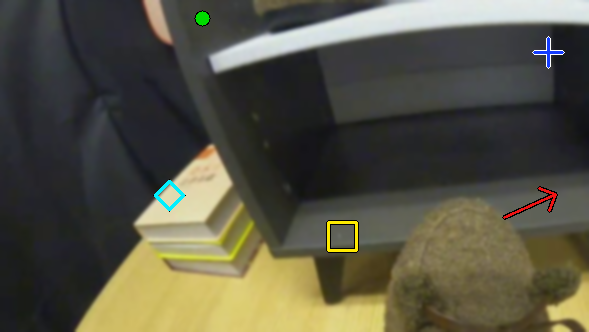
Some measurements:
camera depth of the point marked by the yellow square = 318 mm.
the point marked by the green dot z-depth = 254 mm.
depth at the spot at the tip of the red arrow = 263 mm.
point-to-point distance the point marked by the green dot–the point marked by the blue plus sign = 467 mm.
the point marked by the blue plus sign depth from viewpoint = 414 mm.
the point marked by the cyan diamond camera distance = 565 mm.
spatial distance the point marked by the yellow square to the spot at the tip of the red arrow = 203 mm.
